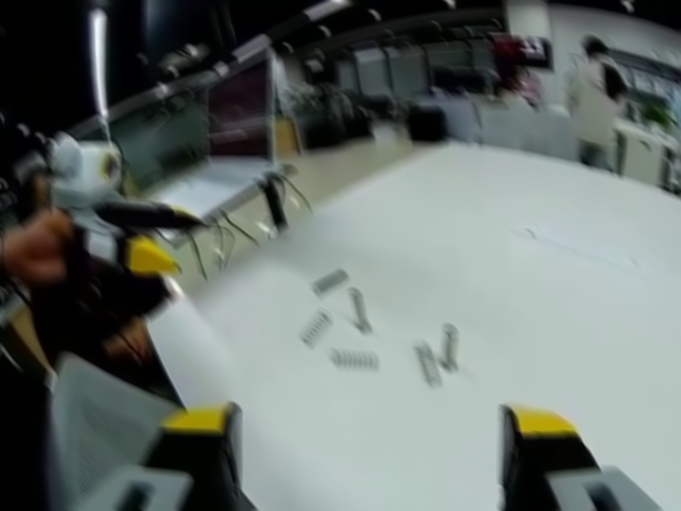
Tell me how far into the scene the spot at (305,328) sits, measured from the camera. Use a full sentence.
From the viewpoint of this photo, the spot at (305,328) is 39.9 centimeters away.

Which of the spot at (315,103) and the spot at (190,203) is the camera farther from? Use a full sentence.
Looking at the spot at (315,103) and the spot at (190,203), the one further back is the spot at (315,103).

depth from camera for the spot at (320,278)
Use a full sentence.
From where the picture was taken, the spot at (320,278) is about 49.2 centimeters away.

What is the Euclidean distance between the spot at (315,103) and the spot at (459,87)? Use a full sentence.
As the crow flies, the spot at (315,103) to the spot at (459,87) is 253.1 centimeters.

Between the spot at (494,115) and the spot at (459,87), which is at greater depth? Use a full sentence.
Out of the spot at (494,115) and the spot at (459,87), the one further from the camera is the spot at (459,87).

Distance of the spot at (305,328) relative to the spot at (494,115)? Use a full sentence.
Taking depth into account, the spot at (494,115) and the spot at (305,328) are 119.5 centimeters apart.

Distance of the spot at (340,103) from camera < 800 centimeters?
Yes

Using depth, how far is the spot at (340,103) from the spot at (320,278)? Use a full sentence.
The real-world distance between the spot at (340,103) and the spot at (320,278) is approximately 521.4 centimeters.

